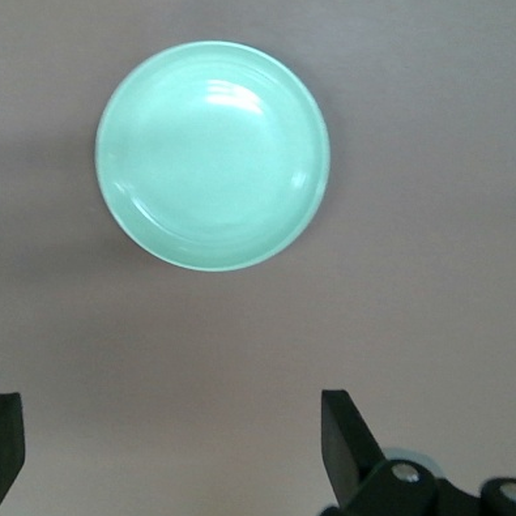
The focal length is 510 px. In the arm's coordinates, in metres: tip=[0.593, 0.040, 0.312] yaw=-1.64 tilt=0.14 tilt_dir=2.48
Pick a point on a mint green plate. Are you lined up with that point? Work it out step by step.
Mint green plate: pixel (212, 148)
Where the gripper would land: (216, 203)
Gap right in the picture ≈ -0.002 m
Gap up in the picture ≈ 0.050 m
Picture right, in the arm's axes = (cos(yaw), sin(yaw)) = (cos(-1.64), sin(-1.64)) = (-0.069, -0.998)
Picture up, in the arm's axes = (-sin(yaw), cos(yaw)) = (0.998, -0.069)
Move = gap right * picture right + gap up * picture up = -0.002 * (-0.069, -0.998) + 0.050 * (0.998, -0.069) = (0.050, -0.001) m
New position = tip + move = (0.593, 0.040) + (0.050, -0.001) = (0.643, 0.039) m
Distance to move = sqrt(0.050^2 + (-0.001)^2) = 0.050 m
Lined up (within 0.02 m)? 0.050 >= 0.02, so no
